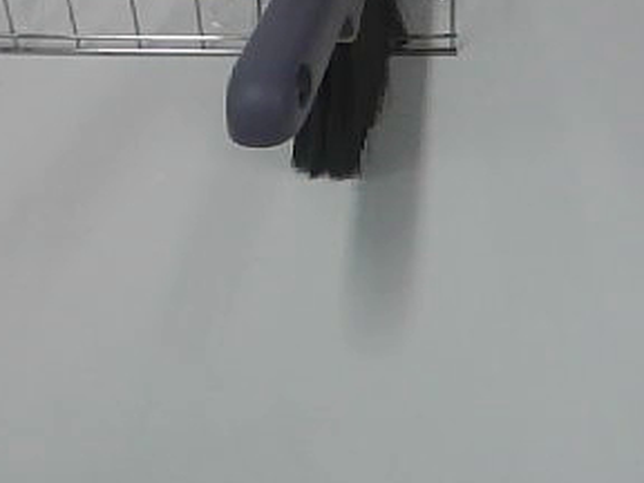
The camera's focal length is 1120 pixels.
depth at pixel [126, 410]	47.4 cm.
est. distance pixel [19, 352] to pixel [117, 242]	7.8 cm.
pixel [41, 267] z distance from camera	54.3 cm.
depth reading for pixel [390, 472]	44.2 cm.
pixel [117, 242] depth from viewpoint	55.2 cm.
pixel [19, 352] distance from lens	50.2 cm.
